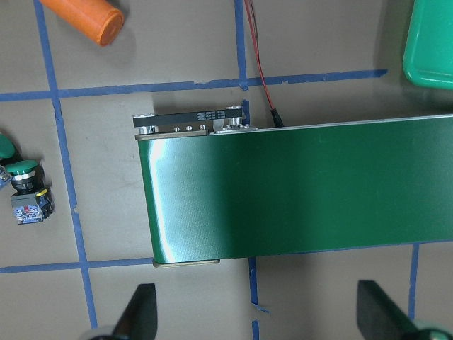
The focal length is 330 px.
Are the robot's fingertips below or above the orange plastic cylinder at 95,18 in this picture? The robot's fingertips appear below the orange plastic cylinder at 95,18 in the picture.
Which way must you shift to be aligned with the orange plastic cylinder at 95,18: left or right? Left, judging by the image.
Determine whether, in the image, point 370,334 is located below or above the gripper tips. In the image, point 370,334 is below the gripper tips.
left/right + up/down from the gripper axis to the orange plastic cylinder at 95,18 The gripper should go 158 mm to the left and 200 mm up.
